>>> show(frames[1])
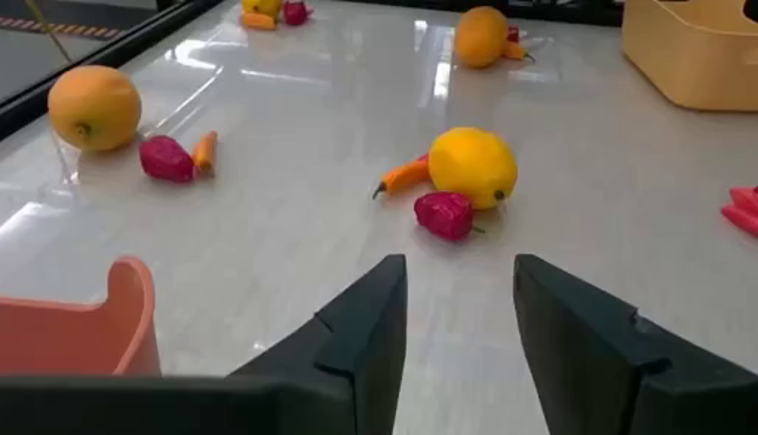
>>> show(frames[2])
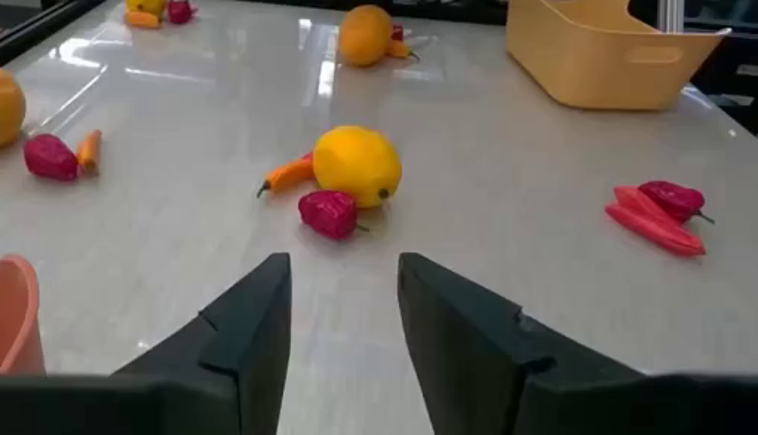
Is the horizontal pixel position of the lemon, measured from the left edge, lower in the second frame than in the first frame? yes
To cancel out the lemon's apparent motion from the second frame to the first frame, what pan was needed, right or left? right
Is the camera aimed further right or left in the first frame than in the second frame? left
